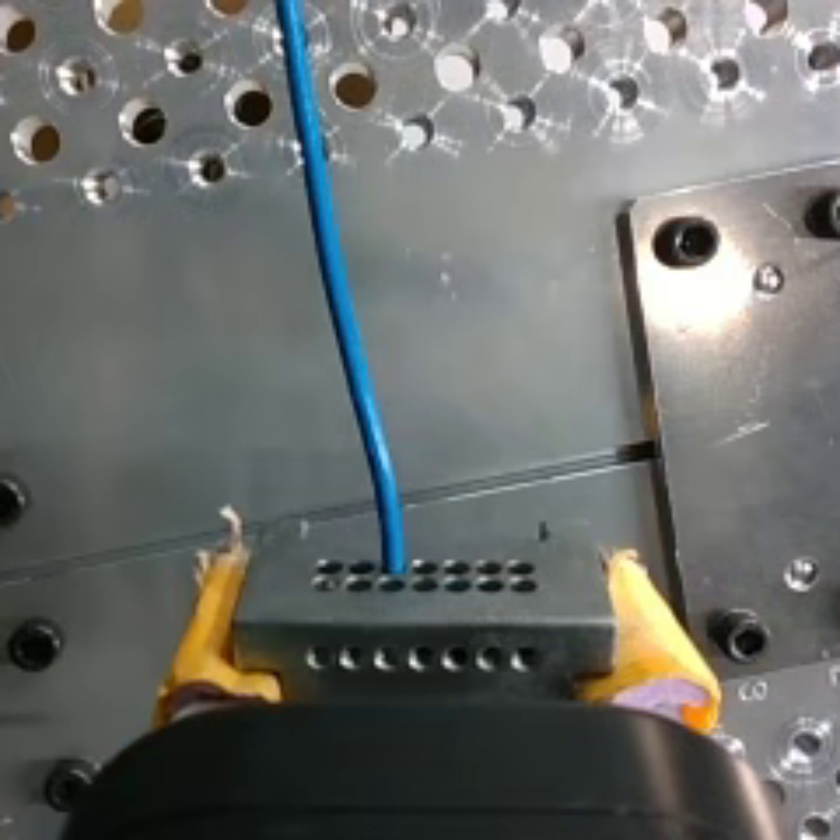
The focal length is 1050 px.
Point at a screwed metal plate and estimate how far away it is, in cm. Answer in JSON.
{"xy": [778, 421], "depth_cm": 21.0}
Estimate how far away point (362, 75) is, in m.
0.20
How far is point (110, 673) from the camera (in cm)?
21.4
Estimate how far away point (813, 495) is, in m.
0.21
